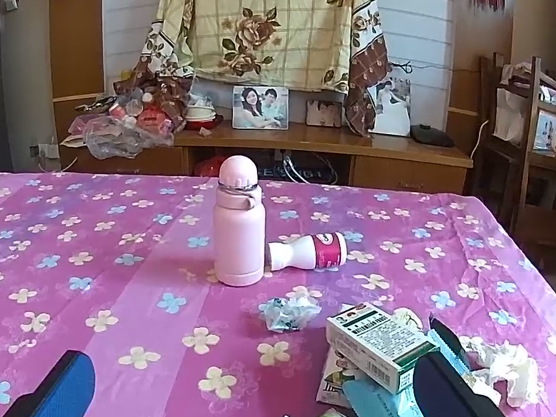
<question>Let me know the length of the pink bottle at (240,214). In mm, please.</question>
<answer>approx. 170 mm</answer>
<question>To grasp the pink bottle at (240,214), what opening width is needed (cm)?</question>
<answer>approx. 6.5 cm</answer>
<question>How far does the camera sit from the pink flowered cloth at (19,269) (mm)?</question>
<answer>approx. 524 mm</answer>
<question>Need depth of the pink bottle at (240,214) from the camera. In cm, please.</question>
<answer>approx. 45.8 cm</answer>
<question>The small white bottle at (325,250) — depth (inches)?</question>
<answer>approx. 20.4 in</answer>
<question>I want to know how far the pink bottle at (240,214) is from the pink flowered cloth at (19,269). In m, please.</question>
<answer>approx. 0.375 m</answer>
